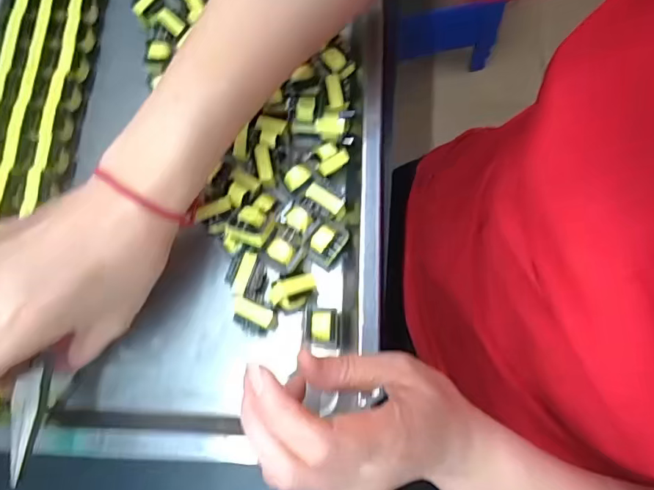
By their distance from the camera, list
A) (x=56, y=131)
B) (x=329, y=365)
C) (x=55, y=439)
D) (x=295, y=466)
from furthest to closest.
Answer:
(x=56, y=131), (x=55, y=439), (x=329, y=365), (x=295, y=466)

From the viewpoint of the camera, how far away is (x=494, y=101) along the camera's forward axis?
1167mm

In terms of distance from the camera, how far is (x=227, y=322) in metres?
0.301

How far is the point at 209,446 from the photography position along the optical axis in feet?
0.866

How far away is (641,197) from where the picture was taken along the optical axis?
0.237 meters

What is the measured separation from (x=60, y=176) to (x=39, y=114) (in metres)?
0.047

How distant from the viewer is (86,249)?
0.764 feet

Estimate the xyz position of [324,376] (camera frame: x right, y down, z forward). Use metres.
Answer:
(-0.001, 0.063, 0.231)

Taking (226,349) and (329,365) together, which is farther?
(226,349)

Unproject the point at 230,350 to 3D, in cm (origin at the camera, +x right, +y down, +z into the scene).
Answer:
(-6.0, 6.5, 29.7)

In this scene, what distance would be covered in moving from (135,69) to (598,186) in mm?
356

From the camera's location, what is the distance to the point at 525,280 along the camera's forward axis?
12.82 inches

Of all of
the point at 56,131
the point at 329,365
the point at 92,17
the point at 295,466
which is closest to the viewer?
the point at 295,466

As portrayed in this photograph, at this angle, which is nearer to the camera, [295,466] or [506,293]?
[295,466]

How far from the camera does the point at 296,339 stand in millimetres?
306

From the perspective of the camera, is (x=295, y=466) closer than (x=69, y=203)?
Yes

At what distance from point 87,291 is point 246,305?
8.7cm

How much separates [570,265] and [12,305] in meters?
0.295

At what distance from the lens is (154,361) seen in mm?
296

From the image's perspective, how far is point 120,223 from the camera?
0.784 feet

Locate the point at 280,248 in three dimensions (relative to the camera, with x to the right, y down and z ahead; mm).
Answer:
(-29, 2, 295)

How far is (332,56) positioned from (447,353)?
0.249m

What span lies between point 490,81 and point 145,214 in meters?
1.080
